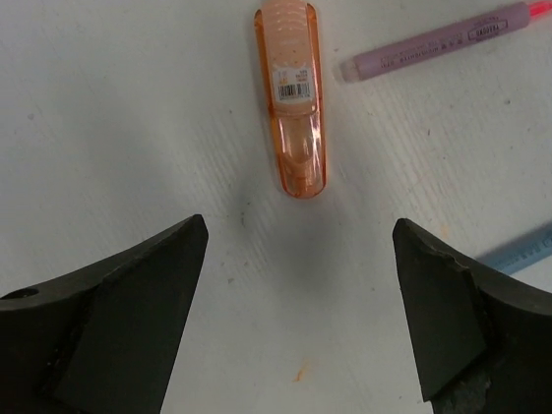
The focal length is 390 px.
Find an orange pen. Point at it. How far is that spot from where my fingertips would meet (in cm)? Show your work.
Where the fingertips would meet: at (298, 226), depth ≈ 14.9 cm
Orange pen: at (285, 21), depth ≈ 16.0 cm
Ahead = object depth − fingertip depth = 16.0 − 14.9 = 1.1 cm
Right of the fingertips ≈ -0.6 cm
Down from the fingertips ≈ -8.4 cm
Straight-line distance = √(ahead² + right² + down²) = √(1.1² + (-0.6)² + (-8.4)²) = 8.5 cm
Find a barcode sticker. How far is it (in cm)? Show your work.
Pixel: (293, 87)
Edges: (274, 86), (313, 84)
Apparent size = √((313 − 274)² + (86 − 84)²) = 39 px
Real size ≈ 1.7 cm
Distance from the camera = focal length × real size / apparent size = 390 × 1.7 / 39 = 17.0 cm
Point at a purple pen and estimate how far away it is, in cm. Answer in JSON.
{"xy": [443, 40], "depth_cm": 16.4}
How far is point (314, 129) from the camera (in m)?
0.171
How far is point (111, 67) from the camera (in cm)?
17.6
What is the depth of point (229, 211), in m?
0.188
